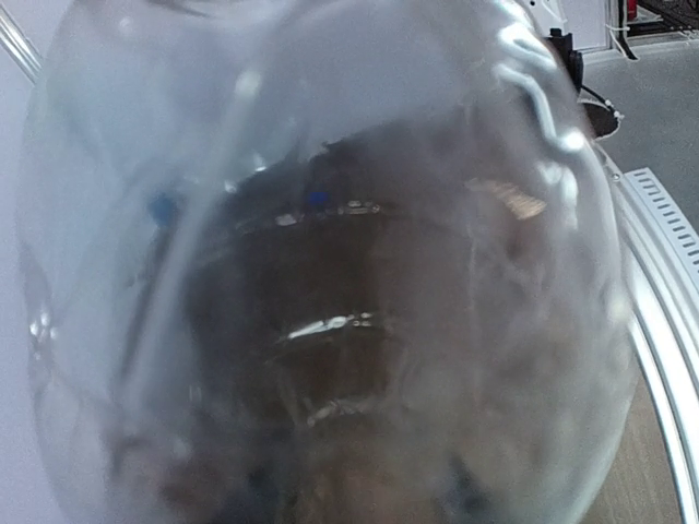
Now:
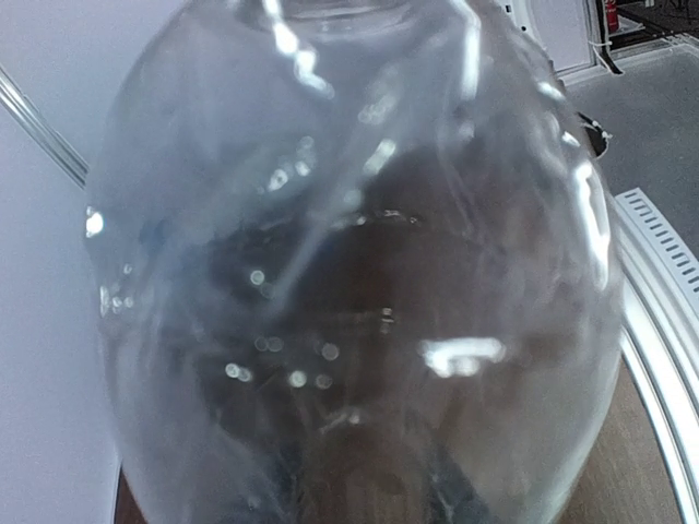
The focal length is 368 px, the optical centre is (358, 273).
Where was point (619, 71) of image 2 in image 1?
[635, 57]
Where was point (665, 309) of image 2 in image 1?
[670, 287]
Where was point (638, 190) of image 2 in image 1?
[647, 170]
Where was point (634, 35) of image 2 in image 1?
[651, 25]
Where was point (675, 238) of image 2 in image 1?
[681, 219]
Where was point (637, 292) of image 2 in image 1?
[643, 267]
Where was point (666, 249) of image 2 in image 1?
[673, 229]
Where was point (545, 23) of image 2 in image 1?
[567, 2]
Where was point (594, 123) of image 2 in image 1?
[607, 103]
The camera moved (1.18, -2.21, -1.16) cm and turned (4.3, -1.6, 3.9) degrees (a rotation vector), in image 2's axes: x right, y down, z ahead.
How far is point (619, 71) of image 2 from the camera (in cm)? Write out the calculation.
Same point in image 1: (635, 57)
Lens distortion: too large to triangulate
Depth ≈ 47.9 cm
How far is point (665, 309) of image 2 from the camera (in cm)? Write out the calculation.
Same point in image 1: (670, 287)
Lens distortion: too large to triangulate
Depth ≈ 26.5 cm
